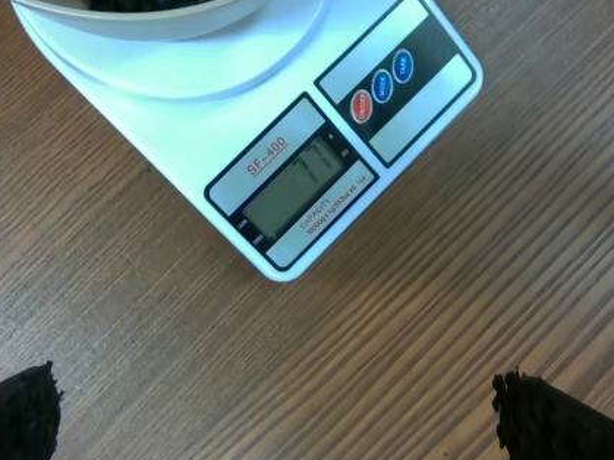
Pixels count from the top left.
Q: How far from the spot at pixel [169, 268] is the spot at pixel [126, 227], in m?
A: They're about 0.029 m apart.
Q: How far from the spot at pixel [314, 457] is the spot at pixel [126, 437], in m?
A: They're about 0.098 m apart.
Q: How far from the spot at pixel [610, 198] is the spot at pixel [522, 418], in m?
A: They're about 0.232 m apart.
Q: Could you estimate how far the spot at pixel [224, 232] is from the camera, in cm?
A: 22.0 cm from the camera.
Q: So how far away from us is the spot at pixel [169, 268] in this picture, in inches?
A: About 9.3 in from the camera.
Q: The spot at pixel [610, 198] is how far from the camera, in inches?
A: 10.9 in or so.
